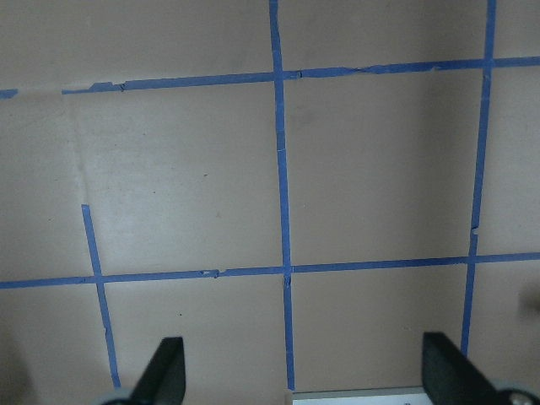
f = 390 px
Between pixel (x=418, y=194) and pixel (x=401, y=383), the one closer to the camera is pixel (x=418, y=194).
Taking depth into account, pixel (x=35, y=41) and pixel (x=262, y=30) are 25.6 centimetres apart.
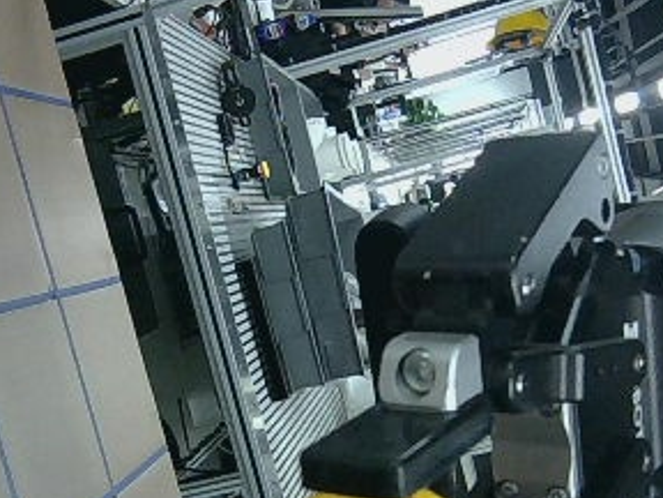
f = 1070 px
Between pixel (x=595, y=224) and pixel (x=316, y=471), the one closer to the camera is pixel (x=316, y=471).
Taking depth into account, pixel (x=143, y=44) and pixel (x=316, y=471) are 188.3 centimetres apart.
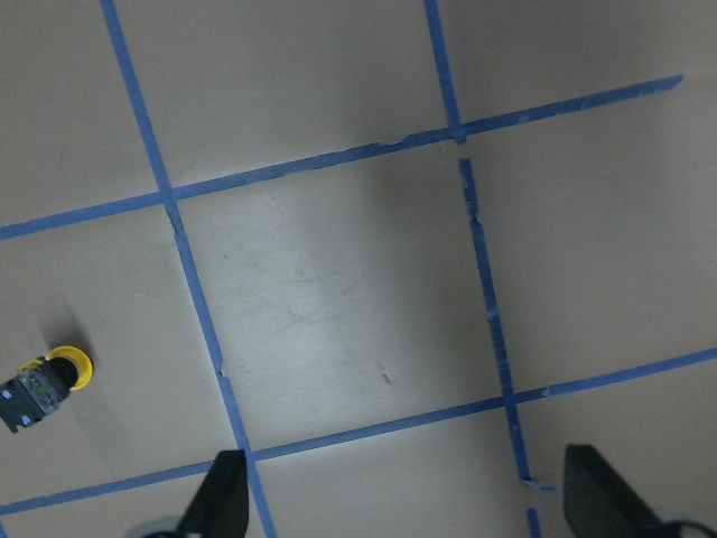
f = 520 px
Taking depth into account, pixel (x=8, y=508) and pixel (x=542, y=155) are 57.2 centimetres apart.
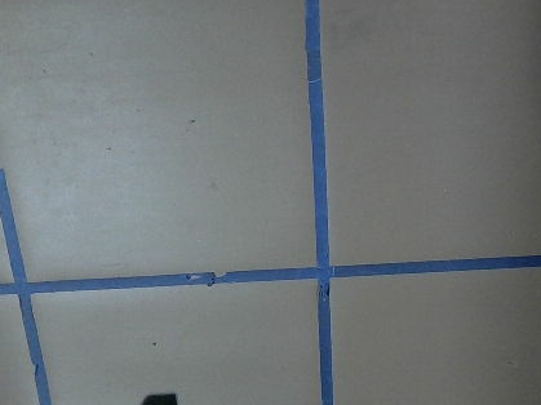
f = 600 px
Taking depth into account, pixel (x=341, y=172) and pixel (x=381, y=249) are 7.4 centimetres apart.
